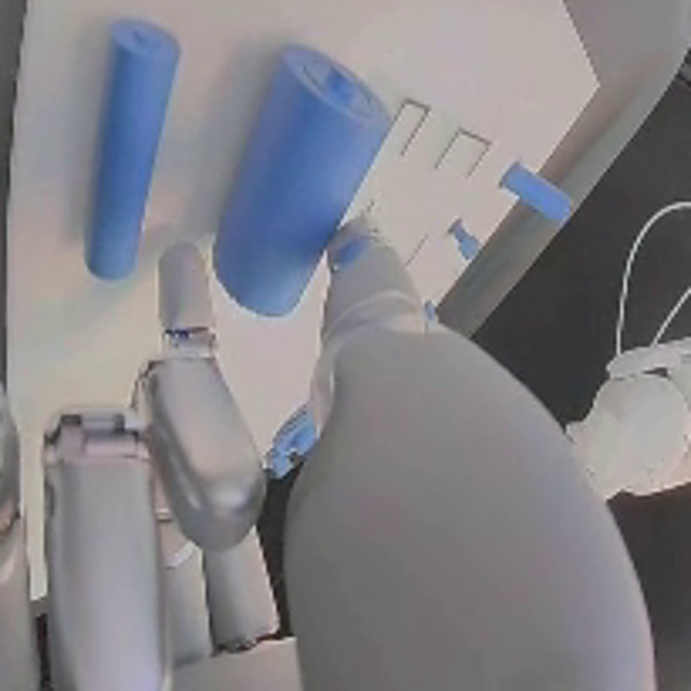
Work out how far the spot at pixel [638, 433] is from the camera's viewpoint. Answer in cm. 40 centimetres
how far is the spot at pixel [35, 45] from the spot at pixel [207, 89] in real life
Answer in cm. 4 centimetres
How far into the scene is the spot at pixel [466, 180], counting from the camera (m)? 0.26 metres
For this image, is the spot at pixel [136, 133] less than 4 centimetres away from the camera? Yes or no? no
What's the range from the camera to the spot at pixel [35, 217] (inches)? 4 inches
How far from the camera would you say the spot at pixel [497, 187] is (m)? 0.31 metres
